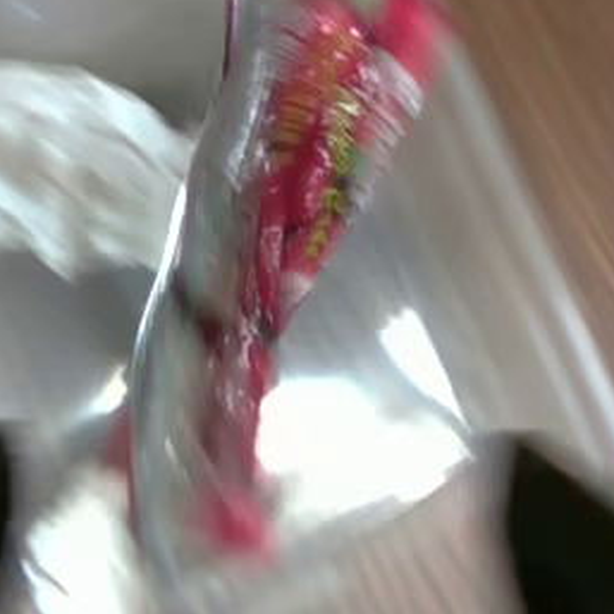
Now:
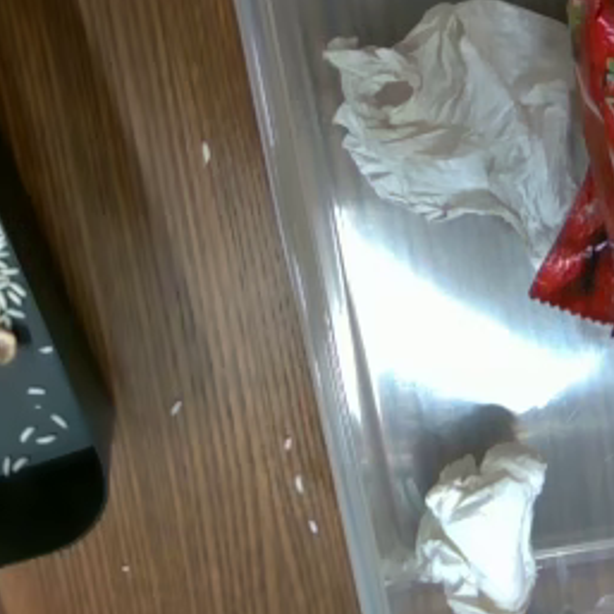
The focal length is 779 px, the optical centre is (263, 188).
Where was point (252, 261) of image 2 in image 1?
out of view
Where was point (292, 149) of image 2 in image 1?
out of view
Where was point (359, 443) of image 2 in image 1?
out of view
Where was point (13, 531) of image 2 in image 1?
out of view
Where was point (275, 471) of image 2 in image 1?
out of view
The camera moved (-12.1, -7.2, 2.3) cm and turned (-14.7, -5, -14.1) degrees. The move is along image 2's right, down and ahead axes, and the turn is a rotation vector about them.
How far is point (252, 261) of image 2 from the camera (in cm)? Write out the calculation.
In image 1: out of view, so can't triangulate
Depth by eye ≈ 25.8 cm
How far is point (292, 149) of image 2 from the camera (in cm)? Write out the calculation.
In image 1: out of view, so can't triangulate
Depth by eye ≈ 25.0 cm
